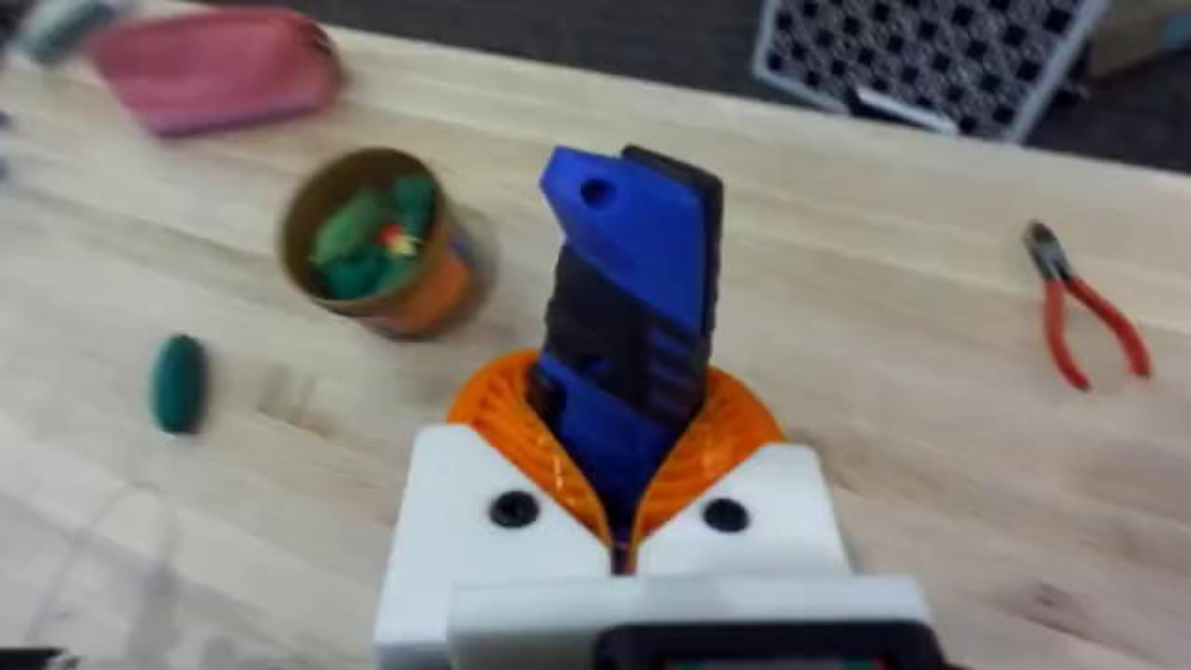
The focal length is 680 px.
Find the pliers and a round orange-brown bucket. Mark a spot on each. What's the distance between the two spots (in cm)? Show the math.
Pliers: pixel (1061, 278), depth ≈ 51.8 cm
Round orange-brown bucket: pixel (402, 309), depth ≈ 53.3 cm
Offset in the image plane ≈ 50.7 cm
Depth offset = 53.3 − 51.8 = 1.5 cm
Total distance = √(offset in the image plane² + depth offset²) = √(50.7² + 1.5²) = 50.7 cm
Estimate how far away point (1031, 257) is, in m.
0.54
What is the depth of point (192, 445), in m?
0.59
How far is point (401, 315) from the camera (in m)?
0.54
